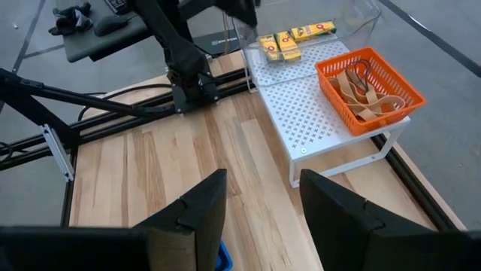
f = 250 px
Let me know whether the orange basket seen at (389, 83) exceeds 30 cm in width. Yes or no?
No.

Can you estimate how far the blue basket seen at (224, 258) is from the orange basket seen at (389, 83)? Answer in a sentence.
The Euclidean distance from the orange basket seen at (389, 83) to the blue basket seen at (224, 258) measures 44 cm.

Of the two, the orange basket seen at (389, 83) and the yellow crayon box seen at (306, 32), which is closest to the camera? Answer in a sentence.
Weighing the orange basket seen at (389, 83) against the yellow crayon box seen at (306, 32) for camera distance, the nearer is the orange basket.

